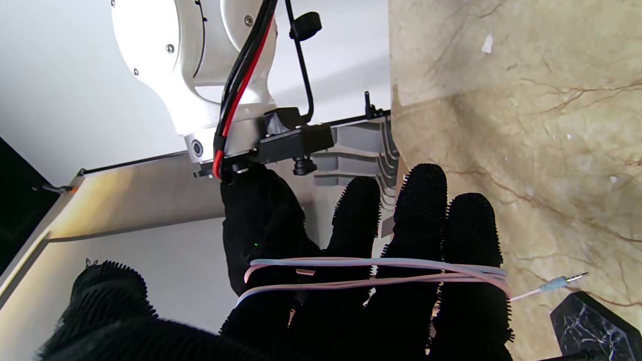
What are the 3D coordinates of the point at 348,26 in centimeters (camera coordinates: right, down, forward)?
(13.2, -74.1, 141.2)

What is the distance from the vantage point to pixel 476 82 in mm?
374

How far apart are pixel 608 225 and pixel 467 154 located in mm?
224

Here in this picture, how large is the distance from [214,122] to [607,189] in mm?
294

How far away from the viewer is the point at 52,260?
2.519 feet

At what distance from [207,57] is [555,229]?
0.342m

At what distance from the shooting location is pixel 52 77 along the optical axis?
1483mm

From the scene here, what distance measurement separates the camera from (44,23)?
4.327 feet

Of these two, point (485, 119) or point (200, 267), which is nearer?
point (485, 119)

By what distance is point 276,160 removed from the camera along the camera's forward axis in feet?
0.651

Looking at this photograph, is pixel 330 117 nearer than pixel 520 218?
No

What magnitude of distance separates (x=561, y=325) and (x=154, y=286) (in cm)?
75.4

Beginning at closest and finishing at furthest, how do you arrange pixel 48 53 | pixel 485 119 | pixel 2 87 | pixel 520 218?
1. pixel 520 218
2. pixel 485 119
3. pixel 48 53
4. pixel 2 87

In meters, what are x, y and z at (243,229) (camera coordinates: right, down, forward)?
(-0.057, 0.036, 0.211)

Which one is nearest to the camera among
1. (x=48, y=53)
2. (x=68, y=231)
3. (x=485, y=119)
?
(x=485, y=119)

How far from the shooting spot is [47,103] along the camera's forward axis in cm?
158.3

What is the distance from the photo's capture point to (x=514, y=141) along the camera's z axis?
1.051ft

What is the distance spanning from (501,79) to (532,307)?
268mm

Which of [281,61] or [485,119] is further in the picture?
[281,61]

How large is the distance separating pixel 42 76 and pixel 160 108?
58.9cm

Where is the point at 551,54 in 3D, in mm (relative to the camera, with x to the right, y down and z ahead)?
(197, -107, 252)

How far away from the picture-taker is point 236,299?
62.1 cm

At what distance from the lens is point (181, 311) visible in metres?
0.614
